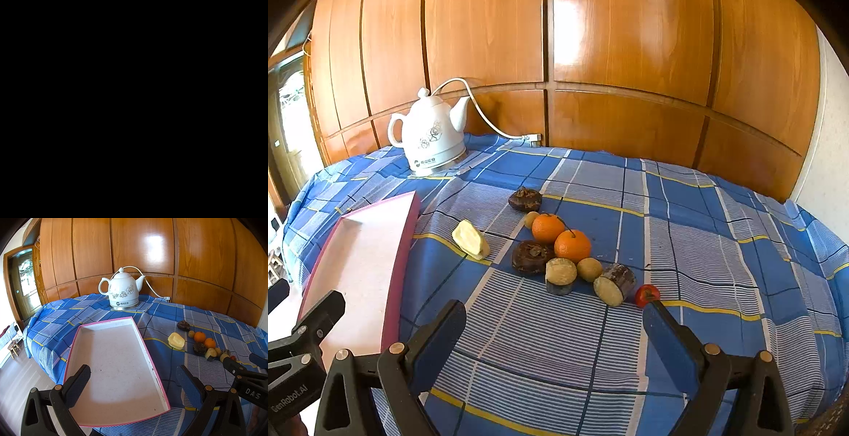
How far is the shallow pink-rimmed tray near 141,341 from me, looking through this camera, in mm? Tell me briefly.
Estimated at 255 mm.
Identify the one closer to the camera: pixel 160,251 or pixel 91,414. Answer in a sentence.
It's pixel 91,414.
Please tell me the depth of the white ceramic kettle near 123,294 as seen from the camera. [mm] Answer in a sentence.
I'd say 430 mm.
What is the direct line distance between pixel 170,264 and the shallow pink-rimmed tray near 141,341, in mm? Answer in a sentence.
I get 479 mm.
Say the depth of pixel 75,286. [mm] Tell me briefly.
Estimated at 742 mm.
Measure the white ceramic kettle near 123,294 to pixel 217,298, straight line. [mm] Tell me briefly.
About 552 mm apart.
